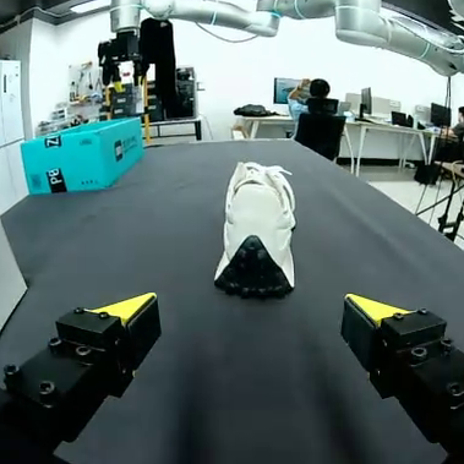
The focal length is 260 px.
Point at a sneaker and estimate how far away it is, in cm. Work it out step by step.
Location: (256, 265)
Edge pixels: (224, 229), (291, 230)
Apparent size = √((291 − 224)² + (230 − 229)²) = 67 px
Actual size ≈ 7.0 cm
Distance from the camera = focal length × actual size / apparent size = 260 × 7.0 / 67 = 27.2 cm
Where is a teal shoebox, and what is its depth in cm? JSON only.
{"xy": [85, 157], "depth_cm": 54.9}
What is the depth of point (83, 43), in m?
2.632
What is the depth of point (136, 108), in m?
2.737
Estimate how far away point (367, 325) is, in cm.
8.1
